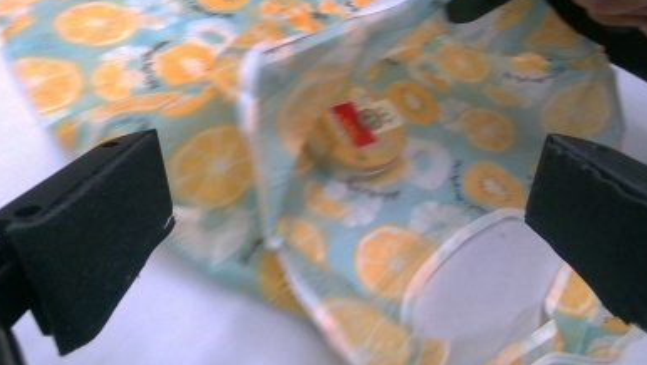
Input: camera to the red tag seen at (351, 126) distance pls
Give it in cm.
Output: 24.5
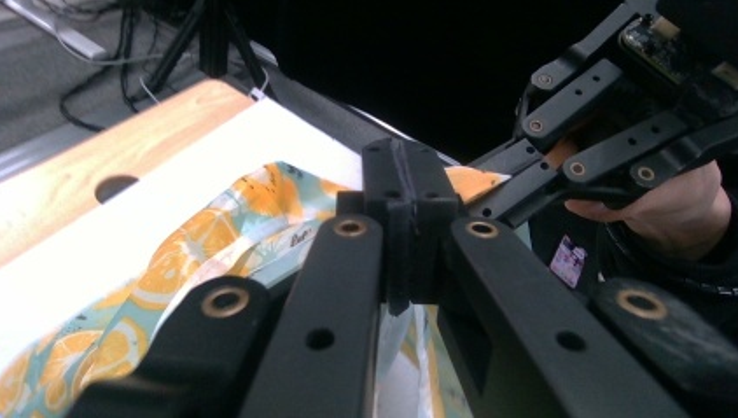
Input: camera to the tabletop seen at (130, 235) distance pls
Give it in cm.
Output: 37.7
